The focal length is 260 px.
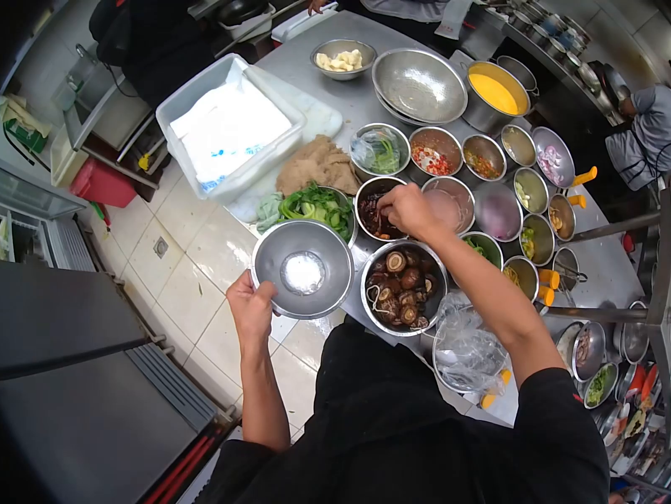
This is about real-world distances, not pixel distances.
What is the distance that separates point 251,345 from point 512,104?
82.3cm

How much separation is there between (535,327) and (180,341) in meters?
1.597

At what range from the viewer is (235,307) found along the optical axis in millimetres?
339

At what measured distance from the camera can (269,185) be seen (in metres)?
0.532

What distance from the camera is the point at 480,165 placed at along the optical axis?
551mm

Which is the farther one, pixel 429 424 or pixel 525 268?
pixel 525 268

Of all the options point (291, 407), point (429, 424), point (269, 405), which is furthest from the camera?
point (291, 407)

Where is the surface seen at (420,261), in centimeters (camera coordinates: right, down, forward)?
(16.3, 1.8, 47.5)

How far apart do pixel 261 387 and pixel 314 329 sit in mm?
986

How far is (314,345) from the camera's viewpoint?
4.252 feet

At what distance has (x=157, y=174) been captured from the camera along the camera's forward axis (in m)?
1.305

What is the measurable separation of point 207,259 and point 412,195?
1.275 meters

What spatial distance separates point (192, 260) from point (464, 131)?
1430 millimetres

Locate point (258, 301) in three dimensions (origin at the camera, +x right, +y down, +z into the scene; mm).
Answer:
(-105, 67, 333)

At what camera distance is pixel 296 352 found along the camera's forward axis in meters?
1.268

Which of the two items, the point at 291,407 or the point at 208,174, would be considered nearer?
the point at 208,174

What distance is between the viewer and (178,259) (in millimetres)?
1295

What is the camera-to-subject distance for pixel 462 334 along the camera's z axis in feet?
1.379

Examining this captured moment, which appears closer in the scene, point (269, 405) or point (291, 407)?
point (269, 405)

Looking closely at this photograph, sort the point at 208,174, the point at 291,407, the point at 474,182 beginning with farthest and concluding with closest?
the point at 291,407 → the point at 474,182 → the point at 208,174

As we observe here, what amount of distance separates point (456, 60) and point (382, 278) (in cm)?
139.7

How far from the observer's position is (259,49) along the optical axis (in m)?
1.158

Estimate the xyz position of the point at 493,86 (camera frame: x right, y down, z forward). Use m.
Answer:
(0.432, -0.466, 0.508)
